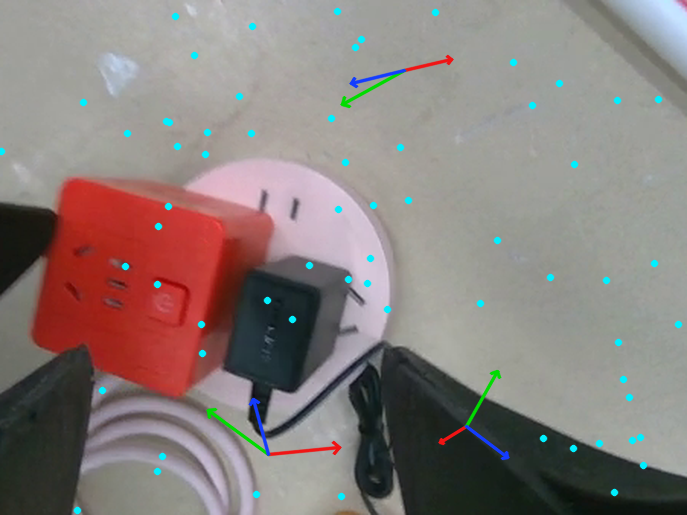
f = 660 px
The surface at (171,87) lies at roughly 27.7 cm from the camera.
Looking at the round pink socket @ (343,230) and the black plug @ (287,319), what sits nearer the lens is the black plug.
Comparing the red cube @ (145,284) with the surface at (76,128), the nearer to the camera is the red cube @ (145,284).
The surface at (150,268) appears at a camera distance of 20.1 cm.
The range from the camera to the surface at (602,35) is 27.4 cm.
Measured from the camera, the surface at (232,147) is 28.1 cm away.
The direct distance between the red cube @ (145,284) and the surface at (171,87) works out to 11.2 cm.
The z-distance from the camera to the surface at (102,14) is 27.1 cm.
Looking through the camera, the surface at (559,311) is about 29.4 cm away.
